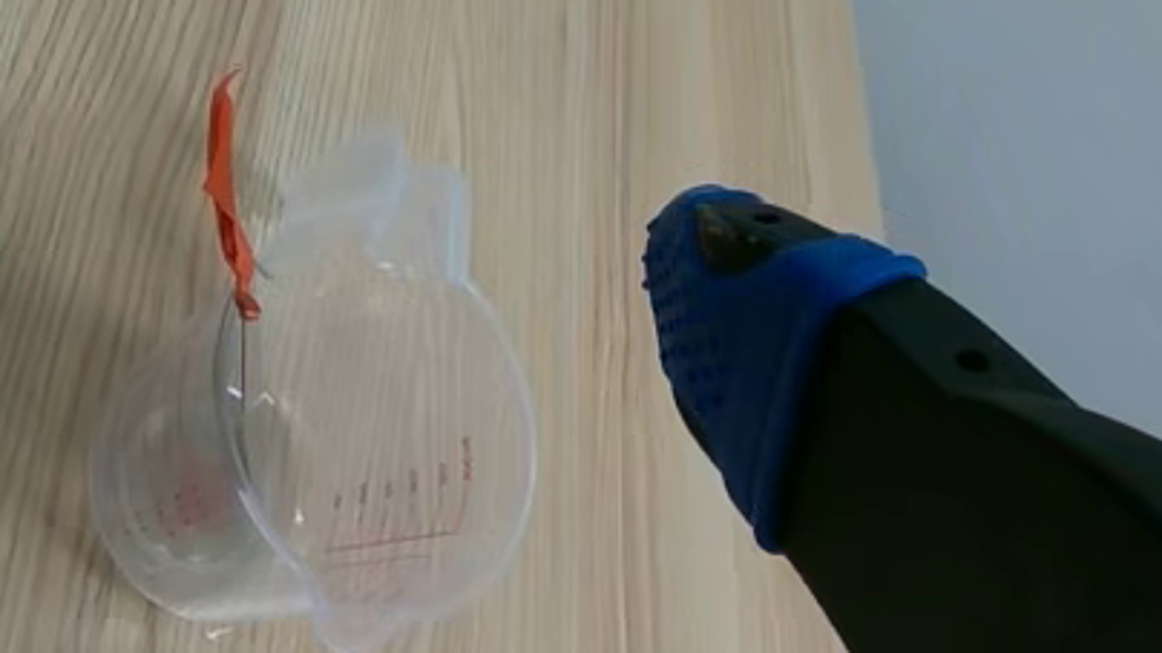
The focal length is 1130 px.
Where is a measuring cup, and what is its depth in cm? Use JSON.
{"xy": [320, 461], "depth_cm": 33.6}
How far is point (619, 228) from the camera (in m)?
0.48
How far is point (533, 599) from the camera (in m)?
0.38
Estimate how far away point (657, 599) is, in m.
0.42
